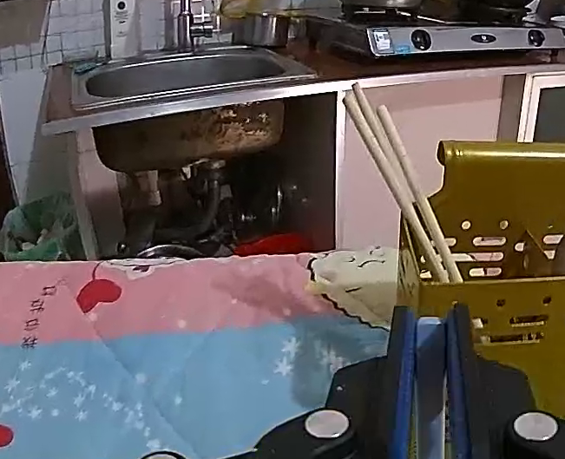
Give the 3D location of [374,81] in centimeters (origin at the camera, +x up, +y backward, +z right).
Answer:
(31.6, -111.0, 19.1)

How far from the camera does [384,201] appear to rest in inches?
52.74

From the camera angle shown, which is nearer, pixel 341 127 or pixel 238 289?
pixel 238 289

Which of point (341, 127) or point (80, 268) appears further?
point (341, 127)

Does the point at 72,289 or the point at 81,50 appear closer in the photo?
the point at 72,289

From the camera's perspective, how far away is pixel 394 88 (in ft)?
3.92

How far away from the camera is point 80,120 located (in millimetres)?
914

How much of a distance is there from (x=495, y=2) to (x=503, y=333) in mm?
1417

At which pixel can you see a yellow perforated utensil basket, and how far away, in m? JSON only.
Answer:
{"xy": [551, 333], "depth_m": 0.229}

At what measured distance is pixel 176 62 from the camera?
1.26 meters

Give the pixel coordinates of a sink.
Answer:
(187, 81)

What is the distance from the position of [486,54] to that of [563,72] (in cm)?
25.9

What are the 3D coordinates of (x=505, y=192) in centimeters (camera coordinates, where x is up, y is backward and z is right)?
(2.0, -27.7, 12.2)

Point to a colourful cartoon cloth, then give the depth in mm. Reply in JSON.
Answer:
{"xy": [39, 385], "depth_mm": 340}

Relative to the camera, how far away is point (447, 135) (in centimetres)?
134.0

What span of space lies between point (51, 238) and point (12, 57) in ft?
1.66

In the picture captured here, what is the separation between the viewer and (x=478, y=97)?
1.32 meters

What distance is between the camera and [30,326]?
1.292 feet

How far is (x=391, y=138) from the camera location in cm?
27.2

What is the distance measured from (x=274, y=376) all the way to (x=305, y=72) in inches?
35.66
